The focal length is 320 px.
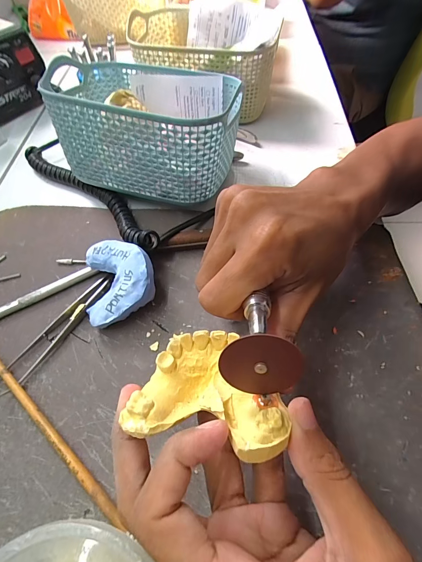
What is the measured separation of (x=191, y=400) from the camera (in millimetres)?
153

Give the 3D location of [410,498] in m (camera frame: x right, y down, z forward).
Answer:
(0.113, 0.123, 0.178)

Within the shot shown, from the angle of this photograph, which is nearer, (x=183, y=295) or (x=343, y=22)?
(x=183, y=295)

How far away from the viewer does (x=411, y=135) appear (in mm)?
280

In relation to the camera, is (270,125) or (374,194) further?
(270,125)

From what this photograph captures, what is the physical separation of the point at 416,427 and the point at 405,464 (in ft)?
0.079

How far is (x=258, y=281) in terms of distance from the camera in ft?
0.510

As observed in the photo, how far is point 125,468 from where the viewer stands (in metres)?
0.138

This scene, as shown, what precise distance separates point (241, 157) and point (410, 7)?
819mm

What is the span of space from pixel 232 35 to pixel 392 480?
479mm

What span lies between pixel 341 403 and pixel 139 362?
14.1cm

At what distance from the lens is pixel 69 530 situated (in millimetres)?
140

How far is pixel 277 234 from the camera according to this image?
149 mm

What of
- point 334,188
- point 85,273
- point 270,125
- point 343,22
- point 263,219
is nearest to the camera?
point 263,219

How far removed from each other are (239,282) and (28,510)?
0.584ft

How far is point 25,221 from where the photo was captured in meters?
0.308

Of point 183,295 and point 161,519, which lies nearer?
point 161,519

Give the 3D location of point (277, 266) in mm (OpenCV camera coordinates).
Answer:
(32, -7, 153)

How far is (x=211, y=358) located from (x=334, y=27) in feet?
3.254

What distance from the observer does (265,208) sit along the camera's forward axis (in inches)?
6.27

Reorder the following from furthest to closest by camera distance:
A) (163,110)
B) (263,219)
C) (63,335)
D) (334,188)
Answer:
1. (163,110)
2. (63,335)
3. (334,188)
4. (263,219)

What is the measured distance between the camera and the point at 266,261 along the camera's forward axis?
0.498ft

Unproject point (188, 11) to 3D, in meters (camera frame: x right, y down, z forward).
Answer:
(-0.028, -0.329, 0.385)
